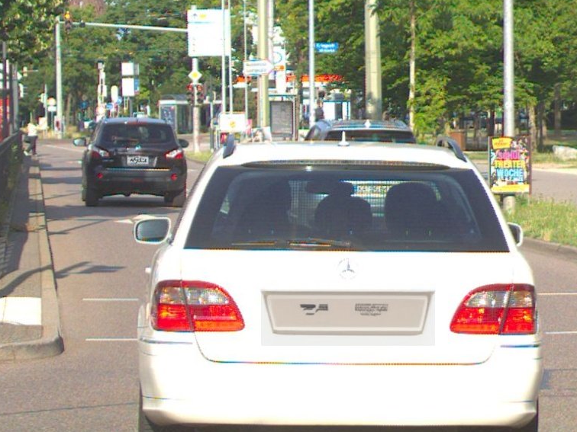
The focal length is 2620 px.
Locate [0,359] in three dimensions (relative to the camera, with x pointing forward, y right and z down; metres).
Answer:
(16.66, -1.82, 0.90)

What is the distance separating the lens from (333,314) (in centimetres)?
1056

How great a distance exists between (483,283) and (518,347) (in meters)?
0.29

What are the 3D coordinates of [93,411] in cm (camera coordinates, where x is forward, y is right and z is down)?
(1376, -102, 102)

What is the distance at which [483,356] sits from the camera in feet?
34.4

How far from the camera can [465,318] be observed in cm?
1047

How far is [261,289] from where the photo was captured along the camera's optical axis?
10472mm

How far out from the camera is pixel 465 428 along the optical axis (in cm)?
1049

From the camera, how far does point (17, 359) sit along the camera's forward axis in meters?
16.7

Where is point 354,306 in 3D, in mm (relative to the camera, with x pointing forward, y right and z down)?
(10541, 265, 363)

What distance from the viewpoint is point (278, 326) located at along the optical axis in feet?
34.4

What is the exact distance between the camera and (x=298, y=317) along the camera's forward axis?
10.2 m

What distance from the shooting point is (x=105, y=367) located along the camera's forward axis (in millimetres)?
17088
